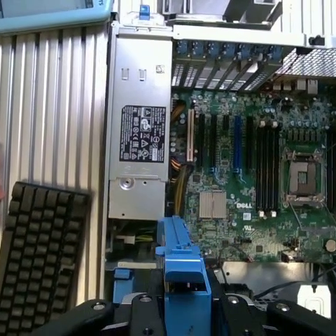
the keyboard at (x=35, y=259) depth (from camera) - 42.4 cm.
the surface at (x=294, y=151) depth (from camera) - 47.8 cm.
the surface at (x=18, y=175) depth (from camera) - 46.3 cm.
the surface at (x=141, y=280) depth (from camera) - 32.4 cm.
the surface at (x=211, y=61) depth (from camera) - 37.7 cm.
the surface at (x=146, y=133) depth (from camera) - 31.5 cm.
